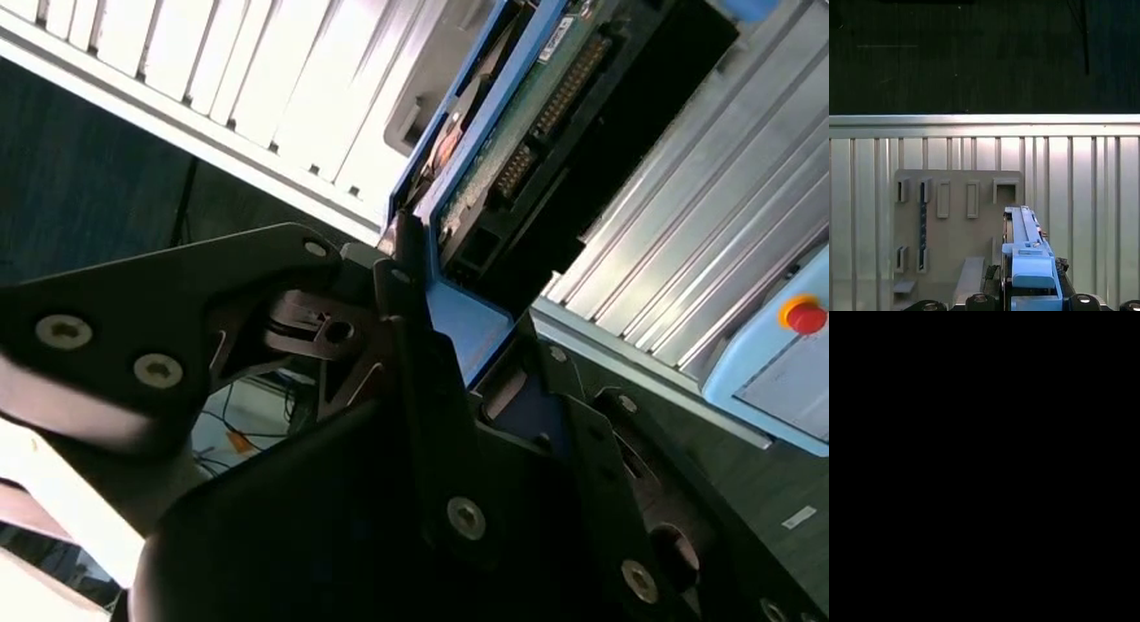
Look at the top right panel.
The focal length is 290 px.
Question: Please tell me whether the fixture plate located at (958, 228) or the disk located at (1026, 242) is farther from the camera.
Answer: The fixture plate.

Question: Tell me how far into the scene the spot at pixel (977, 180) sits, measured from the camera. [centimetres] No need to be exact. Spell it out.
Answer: Forty-seven centimetres.

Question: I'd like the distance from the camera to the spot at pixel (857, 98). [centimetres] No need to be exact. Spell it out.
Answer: One hundred thirty-two centimetres.

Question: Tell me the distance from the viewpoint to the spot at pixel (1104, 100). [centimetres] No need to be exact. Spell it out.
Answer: One hundred twenty-seven centimetres.

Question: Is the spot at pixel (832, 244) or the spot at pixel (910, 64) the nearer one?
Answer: The spot at pixel (832, 244).

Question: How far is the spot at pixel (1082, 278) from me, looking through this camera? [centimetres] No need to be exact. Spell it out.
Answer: Forty-seven centimetres.

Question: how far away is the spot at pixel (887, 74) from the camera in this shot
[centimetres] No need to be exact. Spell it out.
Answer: One hundred thirty-one centimetres.

